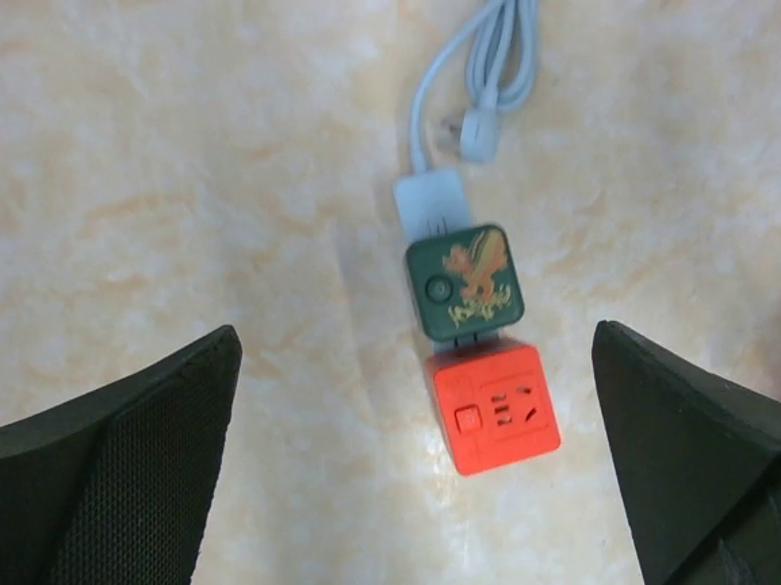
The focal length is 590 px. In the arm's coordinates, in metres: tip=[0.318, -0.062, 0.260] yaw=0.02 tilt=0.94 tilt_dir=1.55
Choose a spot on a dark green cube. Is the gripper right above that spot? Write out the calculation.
Dark green cube: pixel (459, 263)
Where the gripper would land: (399, 316)
Error right in the picture: about 0.031 m
Error up in the picture: about 0.030 m
Picture right, in the arm's axes = (cos(yaw), sin(yaw)) = (cos(0.02), sin(0.02)) = (1.000, 0.020)
Picture up, in the arm's axes = (-sin(yaw), cos(yaw)) = (-0.020, 1.000)
Move = error right * picture right + error up * picture up = 0.031 * (1.000, 0.020) + 0.030 * (-0.020, 1.000) = (0.030, 0.031) m
Target = tip + move = (0.318, -0.062) + (0.030, 0.031) = (0.348, -0.031) m
Distance to move = sqrt(0.030^2 + 0.031^2) = 0.043 m
Lined up (within 0.02 m)? 0.043 >= 0.02, so no
